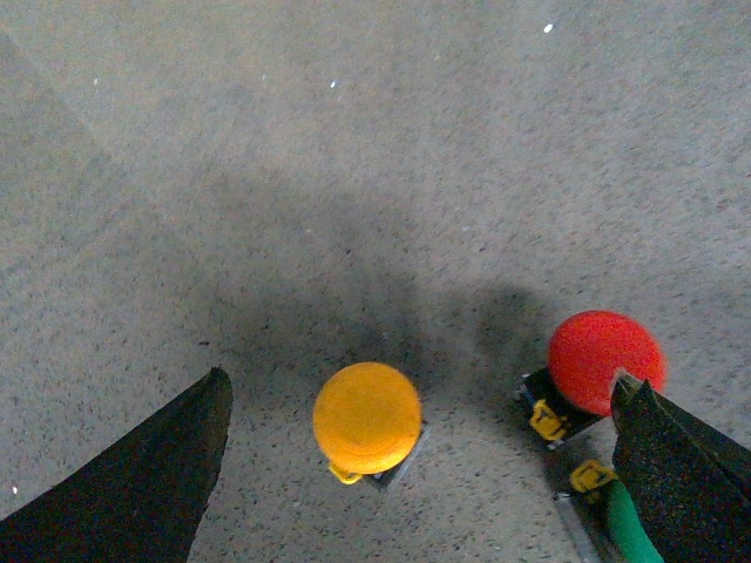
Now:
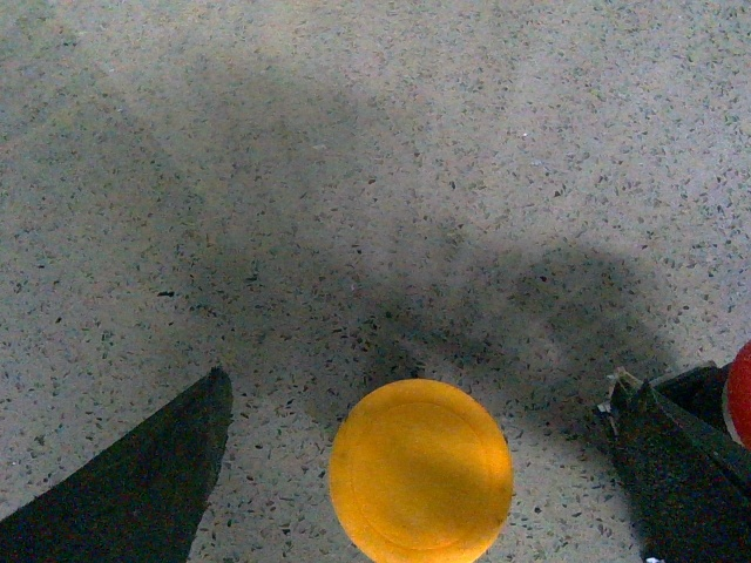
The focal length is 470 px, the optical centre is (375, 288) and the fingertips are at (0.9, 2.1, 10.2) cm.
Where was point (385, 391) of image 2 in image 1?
[345, 371]
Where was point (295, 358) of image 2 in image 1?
[297, 381]
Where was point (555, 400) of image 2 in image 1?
[486, 395]
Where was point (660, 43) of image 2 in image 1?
[549, 138]
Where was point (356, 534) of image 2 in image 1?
[329, 450]
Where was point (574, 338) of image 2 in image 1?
[498, 350]
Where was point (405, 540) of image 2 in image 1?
[357, 450]
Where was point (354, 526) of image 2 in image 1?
[329, 446]
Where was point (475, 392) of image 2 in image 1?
[428, 394]
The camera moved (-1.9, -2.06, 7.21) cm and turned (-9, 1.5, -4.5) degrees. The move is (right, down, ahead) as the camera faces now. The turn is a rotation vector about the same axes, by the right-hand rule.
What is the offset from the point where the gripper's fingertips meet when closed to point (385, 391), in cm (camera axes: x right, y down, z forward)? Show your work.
Same point in image 1: (345, 371)
Lens distortion: small
Corrected for the turn = (345, 371) rotated by (9, -1.5, 4.5) degrees = (330, 293)
Shift in y = 293 − 391 = -98 px
Pixels from centre = 293 − 288 = 5 px
Depth = (focal length × move down − pixels from centre × move ahead) / shift = (470 × (-2.06) − 5 × 7.21) / (-98) = (-968.2 − 36.05) / (-98) = -1004.25 / (-98) = 10.2 cm
Right of the camera = (x − centre x) × depth / focal length = (385 − 375) × 10.2 / 470 = 0.2 cm
Down from the camera = (y − centre y) × depth / focal length = (391 − 288) × 10.2 / 470 = 2.2 cm
From the fingertips = (right, down, depth) − fingertips = (0.2, 2.2, 10.2) − (0.9, 2.1, 10.2) = (-0.7, 0.1, 0.0) cm
Between the fingers? yes
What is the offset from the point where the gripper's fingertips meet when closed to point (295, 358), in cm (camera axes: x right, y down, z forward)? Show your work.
Same point in image 1: (297, 381)
Lens distortion: small
Corrected for the turn = (297, 381) rotated by (9, -1.5, 4.5) degrees = (282, 300)
Shift in y = 300 − 358 = -58 px
Pixels from centre = 300 − 288 = 12 px
Depth = (focal length × move down − pixels from centre × move ahead) / shift = (470 × (-2.06) − 12 × 7.21) / (-58) = (-968.2 − 86.52) / (-58) = -1054.72 / (-58) = 18.2 cm
Right of the camera = (x − centre x) × depth / focal length = (295 − 375) × 18.2 / 470 = -3.1 cm
Down from the camera = (y − centre y) × depth / focal length = (358 − 288) × 18.2 / 470 = 2.7 cm
From the fingertips = (right, down, depth) − fingertips = (-3.1, 2.7, 18.2) − (0.9, 2.1, 10.2) = (-4.0, 0.6, 8.0) cm
Between the fingers? no
